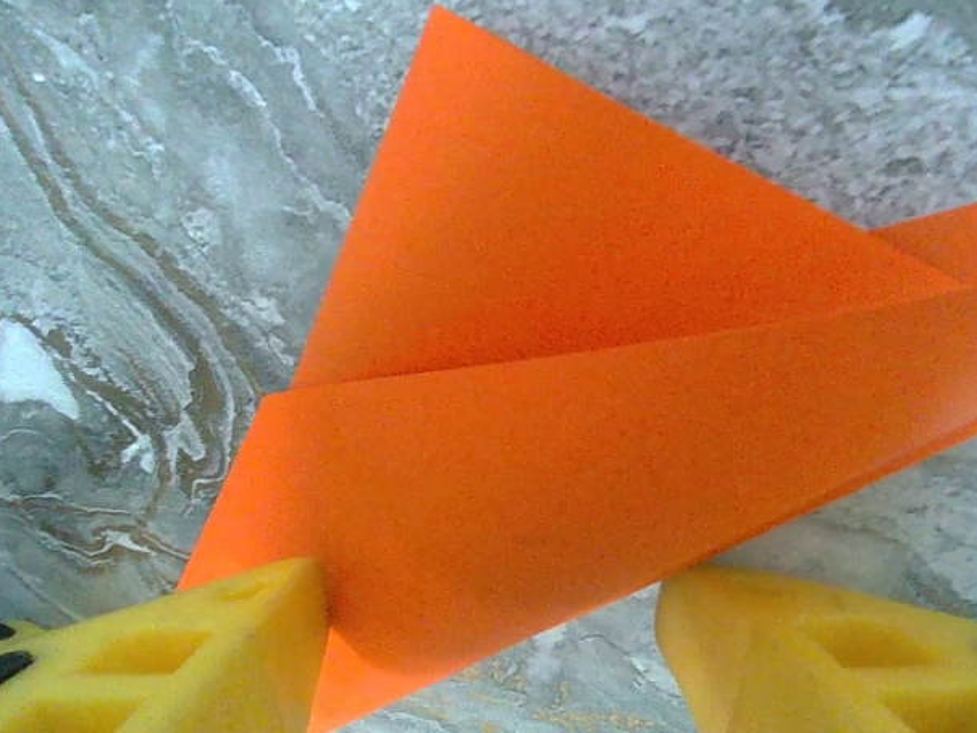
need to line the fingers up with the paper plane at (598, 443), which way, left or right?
Right.
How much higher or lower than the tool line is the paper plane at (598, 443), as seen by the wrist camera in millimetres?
28 mm up.
